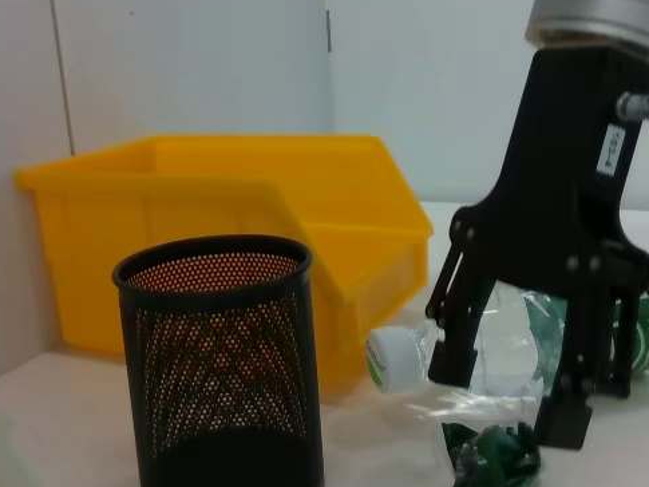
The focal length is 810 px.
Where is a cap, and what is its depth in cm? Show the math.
Position in the image: (394, 355)
Endpoints: (389, 326), (400, 391)
Span in the image = sqrt((400 - 389)**2 + (391 - 326)**2) = 66 px
Physical span ~ 3.0 cm
Distance = focal length * physical span / span in the image = 810 * 3.0 / 66 = 36.8 cm
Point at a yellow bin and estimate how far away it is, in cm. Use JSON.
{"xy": [331, 193], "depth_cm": 52.2}
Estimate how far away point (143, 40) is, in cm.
59.5
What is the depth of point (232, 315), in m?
0.297
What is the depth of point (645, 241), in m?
0.644
